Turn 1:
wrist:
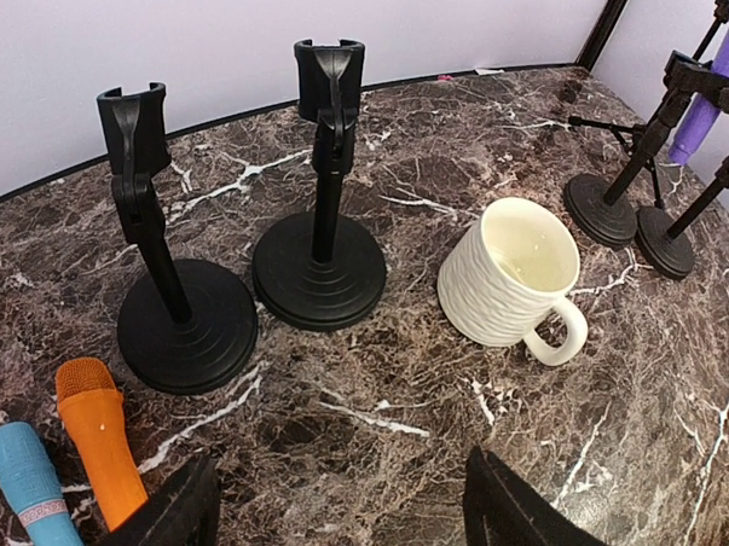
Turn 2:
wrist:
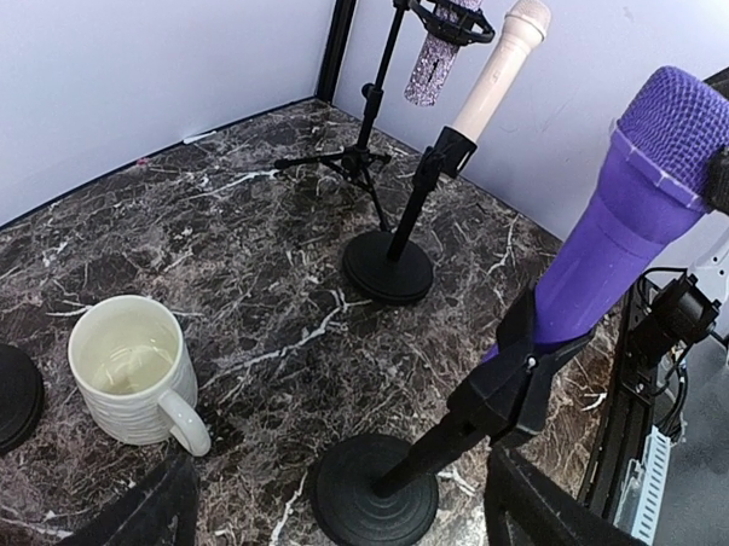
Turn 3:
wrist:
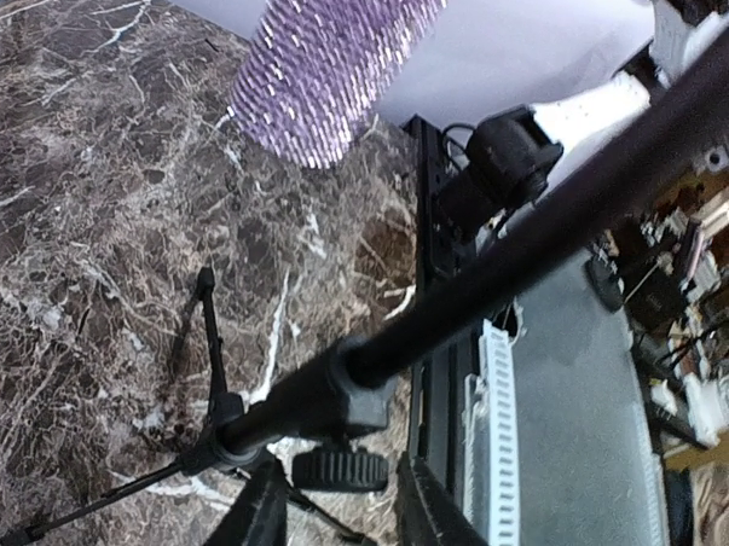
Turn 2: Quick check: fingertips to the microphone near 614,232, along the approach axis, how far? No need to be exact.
58 millimeters.
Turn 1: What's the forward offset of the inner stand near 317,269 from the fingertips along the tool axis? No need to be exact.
234 millimeters more.
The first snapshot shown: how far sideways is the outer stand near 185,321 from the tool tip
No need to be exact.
Estimate: 110 millimeters left.
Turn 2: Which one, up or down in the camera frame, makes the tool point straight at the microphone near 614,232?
Go up.
